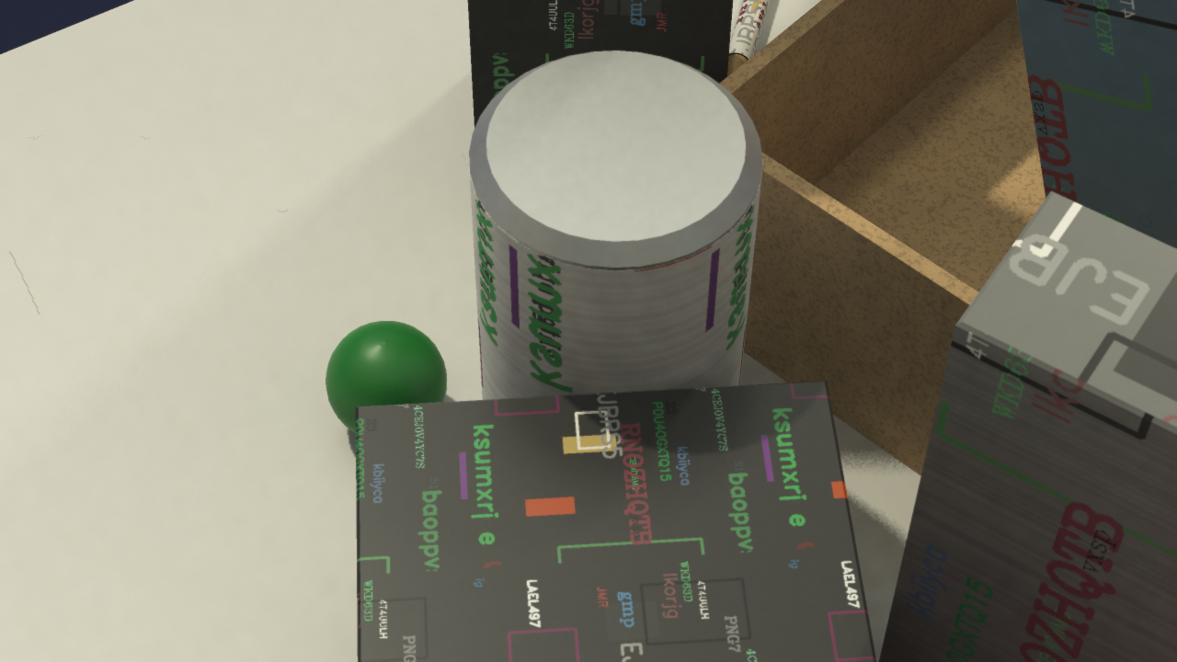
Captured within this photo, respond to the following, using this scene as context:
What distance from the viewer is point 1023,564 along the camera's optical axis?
1.417 ft

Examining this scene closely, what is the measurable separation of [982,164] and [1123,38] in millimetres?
143

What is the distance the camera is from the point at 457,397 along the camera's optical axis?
58.6 cm

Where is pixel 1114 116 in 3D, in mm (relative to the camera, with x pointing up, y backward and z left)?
(51, -512, -126)

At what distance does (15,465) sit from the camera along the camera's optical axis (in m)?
0.571

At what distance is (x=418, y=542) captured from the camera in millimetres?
470

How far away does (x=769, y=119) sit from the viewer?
0.580 m

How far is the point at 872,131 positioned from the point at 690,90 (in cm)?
16.5

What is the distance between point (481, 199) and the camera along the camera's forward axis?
473 millimetres

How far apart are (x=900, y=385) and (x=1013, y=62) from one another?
15.6 centimetres

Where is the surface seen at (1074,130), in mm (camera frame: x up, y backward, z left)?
(49, -524, -119)

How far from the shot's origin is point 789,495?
47.8 centimetres

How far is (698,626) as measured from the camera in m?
0.457

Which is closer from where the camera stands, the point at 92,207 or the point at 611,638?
the point at 611,638

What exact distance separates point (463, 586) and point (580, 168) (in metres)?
0.095

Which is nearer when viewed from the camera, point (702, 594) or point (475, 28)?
point (702, 594)

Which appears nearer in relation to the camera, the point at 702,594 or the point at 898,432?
the point at 702,594
